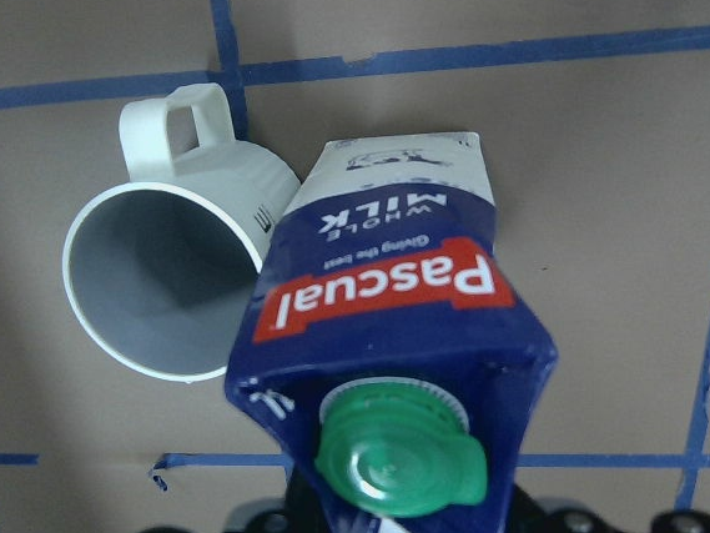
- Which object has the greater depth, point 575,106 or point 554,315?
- point 554,315
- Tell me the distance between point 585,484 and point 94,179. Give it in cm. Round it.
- 34 cm
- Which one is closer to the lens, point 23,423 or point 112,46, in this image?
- point 112,46
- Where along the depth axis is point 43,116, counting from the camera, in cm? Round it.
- 30 cm
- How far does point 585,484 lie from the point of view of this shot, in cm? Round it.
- 36 cm
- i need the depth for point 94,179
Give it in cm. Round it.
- 31 cm
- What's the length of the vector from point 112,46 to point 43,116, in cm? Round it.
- 6 cm
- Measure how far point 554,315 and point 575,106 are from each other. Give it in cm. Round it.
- 11 cm
